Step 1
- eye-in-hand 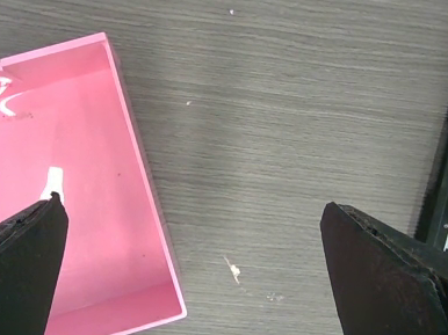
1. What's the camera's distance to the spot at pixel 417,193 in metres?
0.347 m.
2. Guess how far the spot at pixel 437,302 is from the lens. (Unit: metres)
0.081 m.
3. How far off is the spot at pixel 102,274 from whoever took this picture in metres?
0.323 m.
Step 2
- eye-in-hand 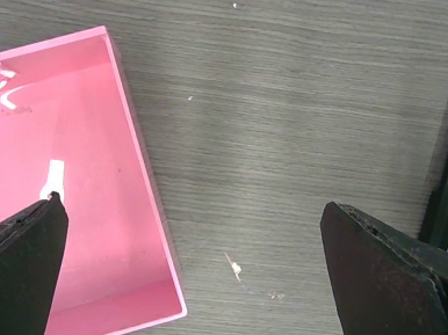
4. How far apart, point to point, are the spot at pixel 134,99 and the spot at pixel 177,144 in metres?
0.044 m.
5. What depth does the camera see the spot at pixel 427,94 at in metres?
0.338 m.
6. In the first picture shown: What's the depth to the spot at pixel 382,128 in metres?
0.342 m.
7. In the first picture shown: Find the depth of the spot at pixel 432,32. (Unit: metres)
0.342 m.
